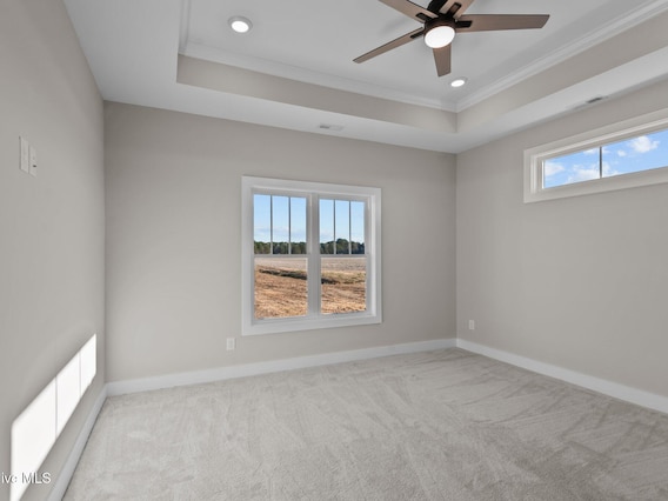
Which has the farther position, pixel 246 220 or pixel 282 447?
pixel 246 220

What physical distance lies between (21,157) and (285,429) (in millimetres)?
2210

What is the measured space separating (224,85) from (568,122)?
3311mm

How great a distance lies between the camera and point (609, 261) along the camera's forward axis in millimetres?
3247

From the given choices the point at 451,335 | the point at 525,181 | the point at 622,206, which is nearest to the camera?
the point at 622,206

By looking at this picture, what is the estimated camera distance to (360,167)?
422cm

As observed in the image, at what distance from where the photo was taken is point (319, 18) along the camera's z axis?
8.35ft

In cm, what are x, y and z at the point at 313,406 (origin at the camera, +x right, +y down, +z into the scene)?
(-18, 129, 288)

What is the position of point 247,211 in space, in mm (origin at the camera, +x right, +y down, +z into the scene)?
(-907, -411, 3597)

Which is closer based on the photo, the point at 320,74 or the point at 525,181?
the point at 320,74

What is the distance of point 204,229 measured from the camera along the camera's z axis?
11.2ft

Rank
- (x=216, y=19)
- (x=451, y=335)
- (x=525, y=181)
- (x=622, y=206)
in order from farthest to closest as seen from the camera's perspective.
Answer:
(x=451, y=335) > (x=525, y=181) > (x=622, y=206) > (x=216, y=19)

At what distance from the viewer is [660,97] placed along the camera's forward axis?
2.91 meters

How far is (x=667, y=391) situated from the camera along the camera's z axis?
2.86 metres

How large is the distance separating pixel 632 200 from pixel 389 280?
2.40m

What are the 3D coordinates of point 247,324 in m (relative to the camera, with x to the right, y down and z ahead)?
(-0.90, 0.76, 3.56)

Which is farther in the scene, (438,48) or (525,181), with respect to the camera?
(525,181)

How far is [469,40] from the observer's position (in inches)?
114

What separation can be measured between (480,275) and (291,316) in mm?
2459

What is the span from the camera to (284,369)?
12.2 ft

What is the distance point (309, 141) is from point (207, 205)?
4.43 ft

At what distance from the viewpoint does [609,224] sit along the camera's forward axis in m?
3.25

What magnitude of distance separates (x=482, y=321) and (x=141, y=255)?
396 cm
